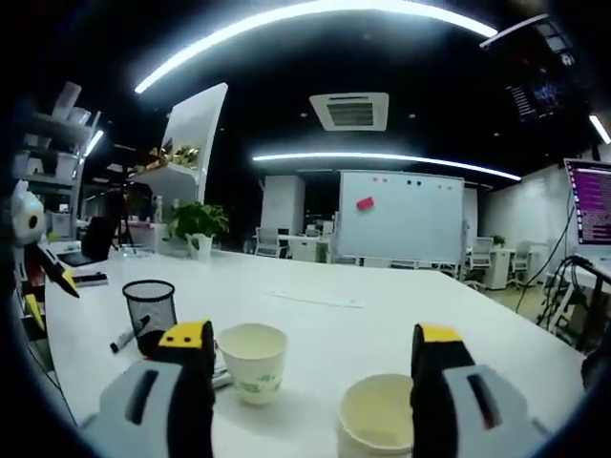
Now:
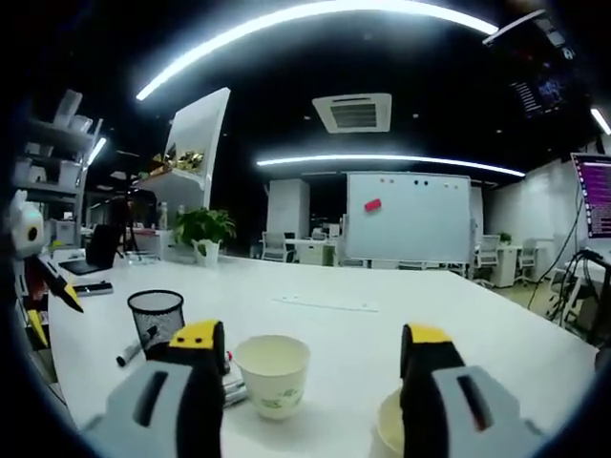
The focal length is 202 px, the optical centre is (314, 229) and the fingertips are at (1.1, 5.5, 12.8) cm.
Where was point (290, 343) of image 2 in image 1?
[271, 331]
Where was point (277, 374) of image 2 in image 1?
[254, 358]
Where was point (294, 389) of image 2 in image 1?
[271, 375]
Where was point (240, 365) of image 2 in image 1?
[222, 350]
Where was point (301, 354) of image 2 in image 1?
[279, 341]
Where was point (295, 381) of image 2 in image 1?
[272, 366]
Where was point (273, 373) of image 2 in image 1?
[252, 357]
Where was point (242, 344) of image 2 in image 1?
[225, 330]
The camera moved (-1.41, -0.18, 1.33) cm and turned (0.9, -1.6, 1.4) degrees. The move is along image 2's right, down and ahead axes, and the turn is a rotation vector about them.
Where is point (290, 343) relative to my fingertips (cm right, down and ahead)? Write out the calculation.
Match in image 1: (271, 331)
Lens distortion: too large to triangulate
Depth ≈ 18.6 cm
Right of the camera ≈ -2.4 cm
Down from the camera ≈ 11.9 cm
From the fingertips = (right, down, depth) - fingertips = (-2.4, 11.9, 18.6) - (1.1, 5.5, 12.8) = (-3.5, 6.4, 5.8) cm
Between the fingers? no
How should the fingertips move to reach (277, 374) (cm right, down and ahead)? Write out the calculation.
Match in image 1: (254, 358)
Lens distortion: too large to triangulate
Depth ≈ 13.4 cm
Right of the camera ≈ -3.1 cm
Down from the camera ≈ 12.1 cm
From the fingertips = (right, down, depth) - fingertips = (-3.1, 12.1, 13.4) - (1.1, 5.5, 12.8) = (-4.2, 6.6, 0.6) cm
Between the fingers? no
